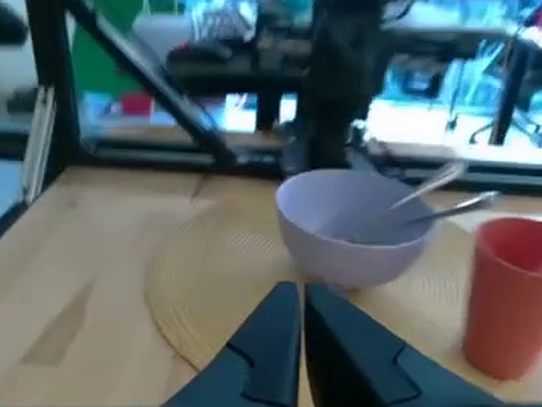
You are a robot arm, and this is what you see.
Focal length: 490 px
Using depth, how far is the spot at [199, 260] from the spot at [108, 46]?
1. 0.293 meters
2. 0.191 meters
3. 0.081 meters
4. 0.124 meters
1.
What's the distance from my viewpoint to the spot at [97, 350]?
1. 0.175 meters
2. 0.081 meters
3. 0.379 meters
3.
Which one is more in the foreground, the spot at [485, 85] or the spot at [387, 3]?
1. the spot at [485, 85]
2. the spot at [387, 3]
2.
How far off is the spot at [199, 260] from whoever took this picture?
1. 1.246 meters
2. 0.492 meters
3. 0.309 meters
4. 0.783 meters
2.
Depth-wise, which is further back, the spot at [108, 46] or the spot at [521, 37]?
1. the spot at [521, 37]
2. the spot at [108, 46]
1.
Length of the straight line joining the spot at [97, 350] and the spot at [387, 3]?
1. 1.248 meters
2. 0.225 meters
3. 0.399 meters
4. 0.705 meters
3.
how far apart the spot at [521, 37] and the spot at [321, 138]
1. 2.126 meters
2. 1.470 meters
1.
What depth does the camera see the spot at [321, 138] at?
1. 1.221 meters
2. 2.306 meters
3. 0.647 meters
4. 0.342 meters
3.
